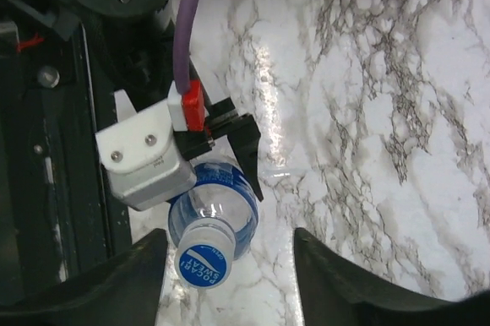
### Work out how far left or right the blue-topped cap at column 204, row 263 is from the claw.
left: 0.014 m

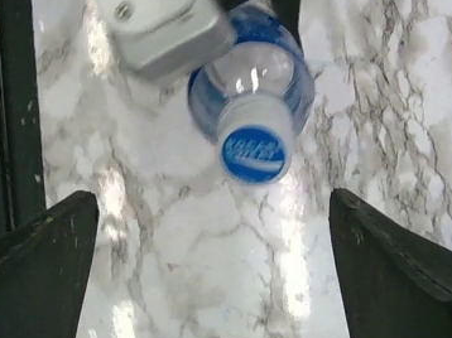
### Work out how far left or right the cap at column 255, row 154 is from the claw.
right: 0.015 m

